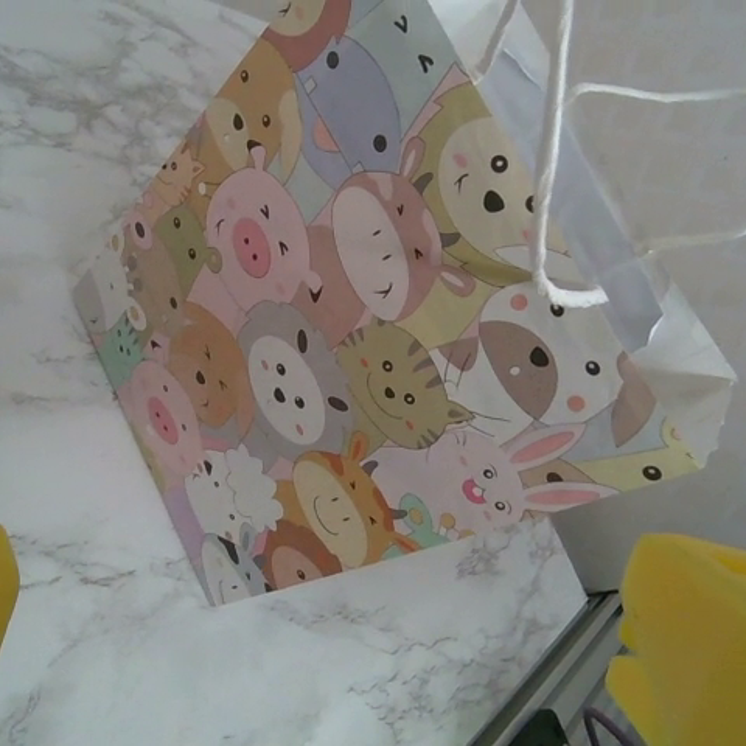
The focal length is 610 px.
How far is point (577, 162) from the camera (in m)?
0.276
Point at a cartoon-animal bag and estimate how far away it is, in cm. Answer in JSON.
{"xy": [353, 389], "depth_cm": 24.5}
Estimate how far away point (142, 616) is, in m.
0.326
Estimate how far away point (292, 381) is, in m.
0.265
